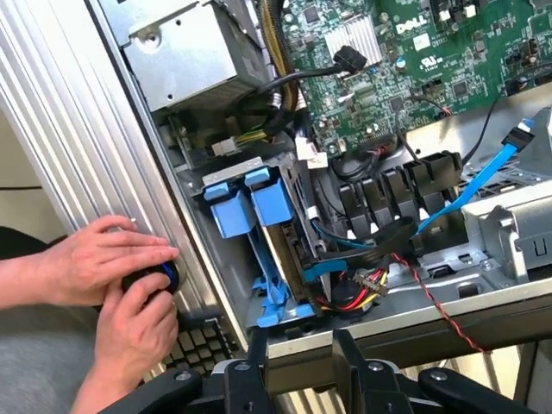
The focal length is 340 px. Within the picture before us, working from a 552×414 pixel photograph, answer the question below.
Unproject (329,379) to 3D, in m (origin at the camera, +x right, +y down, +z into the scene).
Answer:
(0.040, 0.124, 0.248)

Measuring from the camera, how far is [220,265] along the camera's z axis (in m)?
0.254

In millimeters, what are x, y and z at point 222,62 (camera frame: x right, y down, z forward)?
(-32, -90, 205)

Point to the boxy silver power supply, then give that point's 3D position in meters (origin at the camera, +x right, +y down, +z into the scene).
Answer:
(191, 52), at (-0.051, -0.097, 0.206)

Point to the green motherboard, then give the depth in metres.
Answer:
(431,60), 0.318 metres

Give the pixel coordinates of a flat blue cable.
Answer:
[492, 172]

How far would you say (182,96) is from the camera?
0.214 m

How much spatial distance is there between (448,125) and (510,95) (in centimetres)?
5.7

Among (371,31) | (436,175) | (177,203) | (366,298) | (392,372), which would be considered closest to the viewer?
(392,372)

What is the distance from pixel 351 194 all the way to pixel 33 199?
1615 mm

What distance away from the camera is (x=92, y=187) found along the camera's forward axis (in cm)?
43.1

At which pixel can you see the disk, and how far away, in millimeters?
[237,208], 239 millimeters

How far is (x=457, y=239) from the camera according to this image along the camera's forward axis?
0.276 metres

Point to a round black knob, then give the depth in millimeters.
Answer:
(174,272), 418 millimeters

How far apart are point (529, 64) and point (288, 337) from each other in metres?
0.320

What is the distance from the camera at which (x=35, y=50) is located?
0.396 m

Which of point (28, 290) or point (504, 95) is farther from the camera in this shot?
point (28, 290)

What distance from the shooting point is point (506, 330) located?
218mm

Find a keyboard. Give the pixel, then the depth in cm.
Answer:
(194, 346), 43.2 cm

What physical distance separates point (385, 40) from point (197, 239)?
25.4 cm

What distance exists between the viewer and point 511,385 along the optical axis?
42.7 cm

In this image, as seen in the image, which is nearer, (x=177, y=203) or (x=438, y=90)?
(x=177, y=203)

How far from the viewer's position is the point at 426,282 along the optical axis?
0.272 metres
